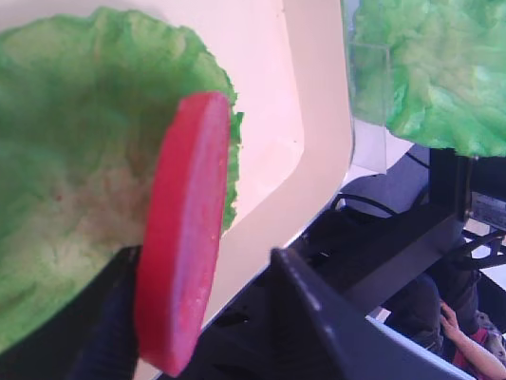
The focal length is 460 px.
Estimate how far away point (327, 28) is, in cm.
20.8
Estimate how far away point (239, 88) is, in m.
0.21
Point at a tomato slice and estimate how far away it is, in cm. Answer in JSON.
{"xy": [178, 261], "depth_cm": 9.6}
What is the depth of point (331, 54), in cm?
21.5
